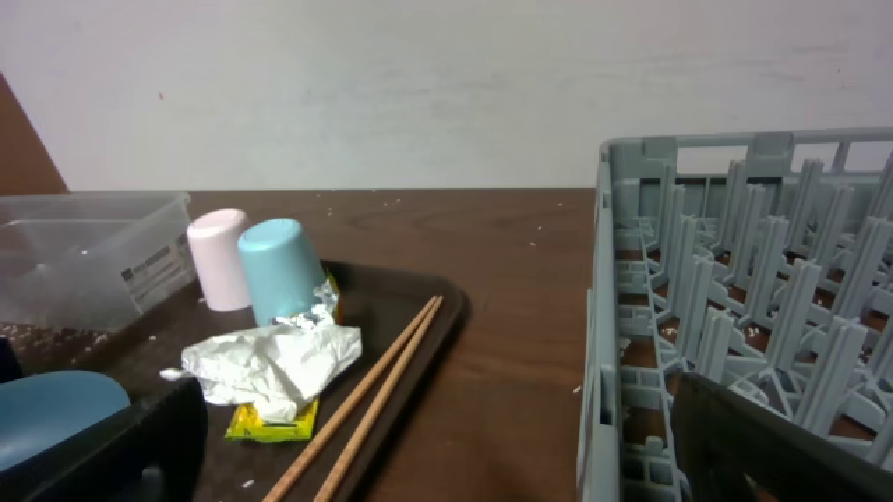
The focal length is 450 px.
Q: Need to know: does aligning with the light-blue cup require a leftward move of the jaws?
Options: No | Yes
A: Yes
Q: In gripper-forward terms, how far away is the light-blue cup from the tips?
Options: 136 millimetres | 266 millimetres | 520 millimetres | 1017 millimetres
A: 266 millimetres
